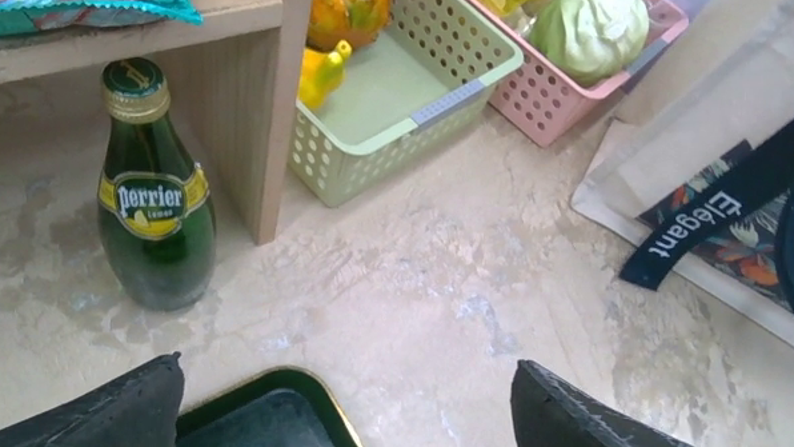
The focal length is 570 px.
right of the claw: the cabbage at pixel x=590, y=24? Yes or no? Yes
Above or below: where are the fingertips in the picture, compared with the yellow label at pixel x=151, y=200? Below
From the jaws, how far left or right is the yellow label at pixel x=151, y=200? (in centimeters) Left 11.0 cm
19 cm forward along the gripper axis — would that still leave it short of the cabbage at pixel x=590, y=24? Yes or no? Yes
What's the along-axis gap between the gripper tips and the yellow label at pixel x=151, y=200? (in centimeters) 14.7 cm
